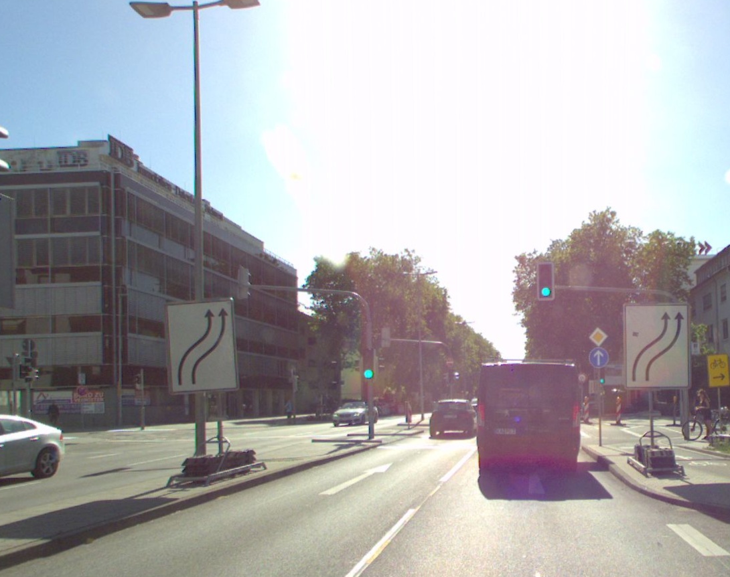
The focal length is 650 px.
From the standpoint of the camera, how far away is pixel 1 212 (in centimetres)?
824

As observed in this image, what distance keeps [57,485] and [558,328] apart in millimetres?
53067

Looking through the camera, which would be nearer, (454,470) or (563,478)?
(563,478)

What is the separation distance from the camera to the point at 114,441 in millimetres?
30027

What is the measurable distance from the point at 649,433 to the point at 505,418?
54.7ft

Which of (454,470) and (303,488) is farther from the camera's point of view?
(454,470)

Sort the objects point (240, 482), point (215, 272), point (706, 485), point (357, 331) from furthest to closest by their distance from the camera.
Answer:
point (357, 331) → point (215, 272) → point (240, 482) → point (706, 485)

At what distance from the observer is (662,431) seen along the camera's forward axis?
26.1 m

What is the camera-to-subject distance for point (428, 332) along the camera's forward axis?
78890 mm

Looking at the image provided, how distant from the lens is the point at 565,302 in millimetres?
60653

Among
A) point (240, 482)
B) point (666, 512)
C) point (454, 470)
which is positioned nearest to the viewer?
point (666, 512)

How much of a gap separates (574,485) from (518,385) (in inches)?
94.7

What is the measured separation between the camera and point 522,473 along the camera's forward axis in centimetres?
1182

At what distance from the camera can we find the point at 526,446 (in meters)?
11.6

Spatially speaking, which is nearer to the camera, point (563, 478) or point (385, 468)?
point (563, 478)

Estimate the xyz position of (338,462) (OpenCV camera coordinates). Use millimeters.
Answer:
(-528, 3959, 15048)

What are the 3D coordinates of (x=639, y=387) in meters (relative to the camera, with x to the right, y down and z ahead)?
(5.16, 1.76, 11.33)

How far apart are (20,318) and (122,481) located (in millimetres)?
39119

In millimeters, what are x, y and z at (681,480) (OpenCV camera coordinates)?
(5041, 2965, 9313)

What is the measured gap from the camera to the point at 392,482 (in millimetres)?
11084

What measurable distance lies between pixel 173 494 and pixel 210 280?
51379 millimetres

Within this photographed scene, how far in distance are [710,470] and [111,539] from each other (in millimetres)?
9857

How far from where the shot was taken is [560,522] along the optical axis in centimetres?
694
